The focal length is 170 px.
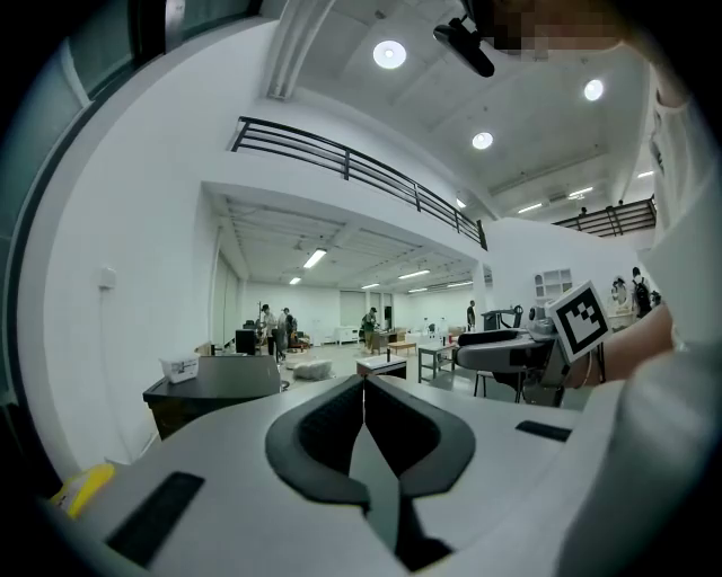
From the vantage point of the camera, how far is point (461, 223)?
419.4cm

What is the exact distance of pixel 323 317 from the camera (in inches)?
241.08

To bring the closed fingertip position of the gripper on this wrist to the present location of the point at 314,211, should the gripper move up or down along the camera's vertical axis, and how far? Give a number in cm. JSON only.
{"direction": "up", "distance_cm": 105.7}

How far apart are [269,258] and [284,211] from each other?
2.510 m

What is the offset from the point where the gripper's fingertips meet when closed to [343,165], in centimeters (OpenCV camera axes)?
(-26.6, -198.9, 217.6)

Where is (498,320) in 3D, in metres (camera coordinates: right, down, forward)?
(2.972, 0.684, 3.032)

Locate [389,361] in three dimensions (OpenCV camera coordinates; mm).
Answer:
(399, 975, 2158)

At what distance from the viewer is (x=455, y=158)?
12.005ft

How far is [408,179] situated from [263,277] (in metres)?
5.318

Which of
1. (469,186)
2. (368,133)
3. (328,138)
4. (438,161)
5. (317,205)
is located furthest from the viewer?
(469,186)

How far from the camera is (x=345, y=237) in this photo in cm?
292.2

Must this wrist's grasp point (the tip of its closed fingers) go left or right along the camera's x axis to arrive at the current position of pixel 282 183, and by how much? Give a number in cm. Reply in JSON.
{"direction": "left", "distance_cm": 88.0}

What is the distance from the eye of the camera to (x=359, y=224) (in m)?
2.428

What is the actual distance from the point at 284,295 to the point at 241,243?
267.4cm

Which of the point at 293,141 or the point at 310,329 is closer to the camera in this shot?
the point at 293,141

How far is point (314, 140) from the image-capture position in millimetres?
2083

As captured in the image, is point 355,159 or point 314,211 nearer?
point 314,211

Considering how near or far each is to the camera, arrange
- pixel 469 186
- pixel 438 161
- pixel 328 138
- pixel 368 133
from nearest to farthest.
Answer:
pixel 328 138 → pixel 368 133 → pixel 438 161 → pixel 469 186

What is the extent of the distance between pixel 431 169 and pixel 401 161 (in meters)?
1.257

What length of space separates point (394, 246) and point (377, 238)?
59.3 cm

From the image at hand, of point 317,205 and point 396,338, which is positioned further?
point 396,338

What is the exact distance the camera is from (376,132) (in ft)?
9.692

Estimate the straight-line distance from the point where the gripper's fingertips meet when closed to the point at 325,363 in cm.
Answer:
396.3

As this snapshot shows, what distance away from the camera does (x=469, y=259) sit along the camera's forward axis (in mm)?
3916

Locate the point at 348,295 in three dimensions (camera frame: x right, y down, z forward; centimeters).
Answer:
(-44.7, 25.3, 621.9)

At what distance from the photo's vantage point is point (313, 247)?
380.4 centimetres

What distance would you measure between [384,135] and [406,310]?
5483mm
